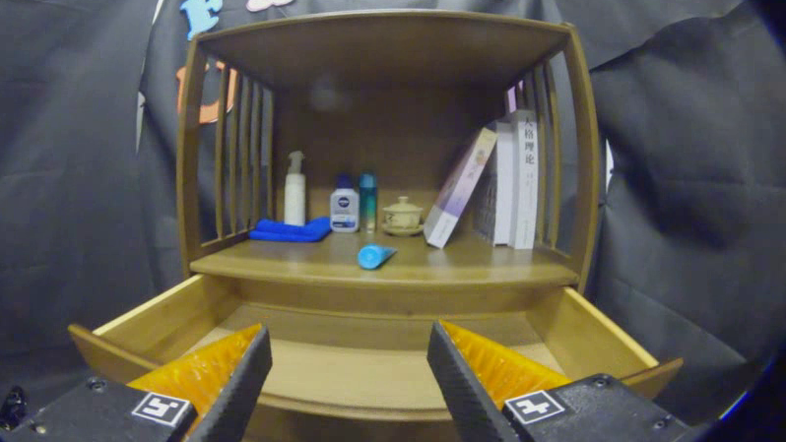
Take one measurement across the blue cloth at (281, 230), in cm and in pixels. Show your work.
True size ~ 14.5 cm
Opposite edges: (249, 232), (330, 228)
Size in the image = sqrt((330 - 249)**2 + (232 - 228)**2) = 81 px
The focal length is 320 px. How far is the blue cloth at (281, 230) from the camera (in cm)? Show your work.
Distance from the camera = focal length * true size / size in the image = 320 * 14.5 / 81 = 57.3 cm
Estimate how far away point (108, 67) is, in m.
0.804
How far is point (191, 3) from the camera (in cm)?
103.7
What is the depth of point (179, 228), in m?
0.373
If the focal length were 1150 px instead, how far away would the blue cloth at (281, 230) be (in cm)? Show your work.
Distance from the camera = focal length * true size / size in the image = 1150 * 14.5 / 81 = 205.9 cm
